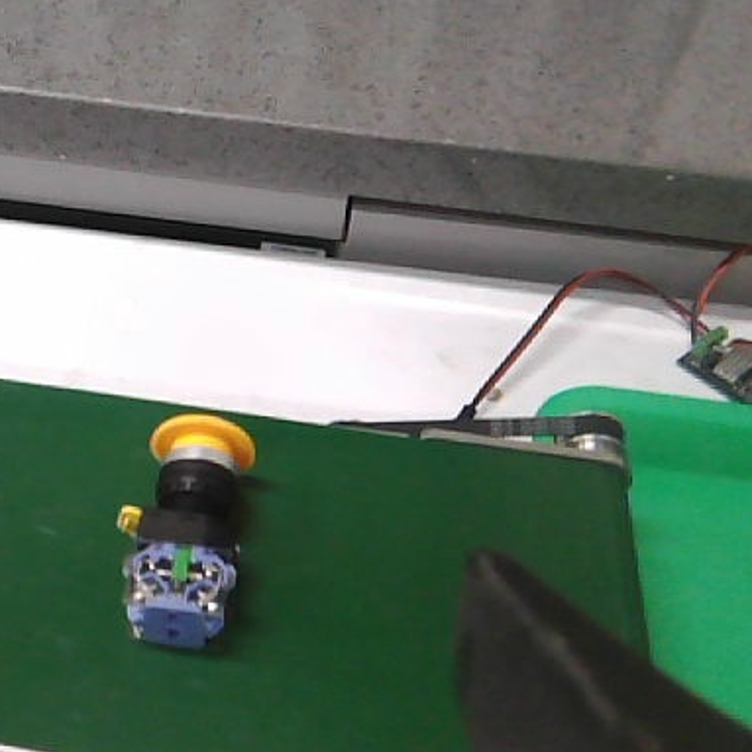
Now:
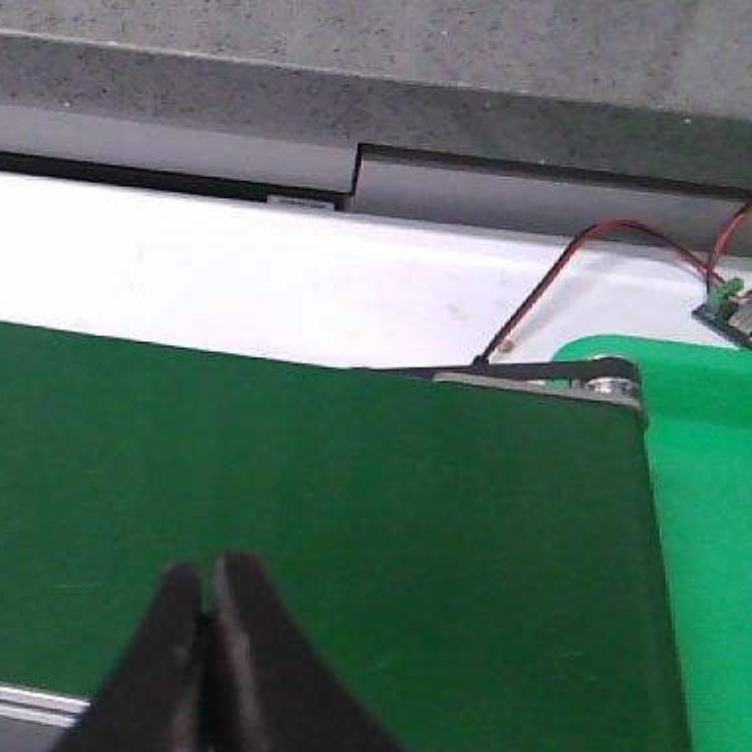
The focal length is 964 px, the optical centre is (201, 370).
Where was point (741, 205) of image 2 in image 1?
[725, 255]
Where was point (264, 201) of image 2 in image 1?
[257, 248]
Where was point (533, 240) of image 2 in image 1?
[522, 287]
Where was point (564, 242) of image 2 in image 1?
[553, 290]
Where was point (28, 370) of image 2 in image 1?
[22, 427]
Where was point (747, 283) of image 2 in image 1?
[731, 332]
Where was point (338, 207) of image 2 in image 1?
[330, 254]
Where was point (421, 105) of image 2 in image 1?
[408, 159]
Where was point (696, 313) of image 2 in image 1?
[681, 361]
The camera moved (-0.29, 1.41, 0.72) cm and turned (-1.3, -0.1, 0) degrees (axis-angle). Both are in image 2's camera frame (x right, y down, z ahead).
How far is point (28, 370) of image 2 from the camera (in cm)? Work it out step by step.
Same point in image 1: (22, 427)
Lens distortion: small
Corrected for the turn = (22, 427) rotated by (1.3, 0.1, 0) degrees = (24, 405)
Disparity in y = 405 − 370 = 35 px
Pixels from centre = 405 − 370 = 35 px
Depth = (focal length × move down − pixels from centre × move ahead) / disparity = (964 × 1.41 − 35 × 0.72) / 35 = (1359.24 − 25.2) / 35 = 1334.04 / 35 = 38.1 cm
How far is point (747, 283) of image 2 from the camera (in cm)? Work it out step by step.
Same point in image 1: (731, 332)
Lens distortion: small
Corrected for the turn = (731, 332) rotated by (1.3, 0.1, 0) degrees = (734, 310)
Disparity in y = 310 − 283 = 27 px
Pixels from centre = 310 − 370 = -60 px
Depth = (focal length × move down − pixels from centre × move ahead) / disparity = (964 × 1.41 − (-60) × 0.72) / 27 = (1359.24 − (-43.2)) / 27 = 1402.44 / 27 = 51.9 cm
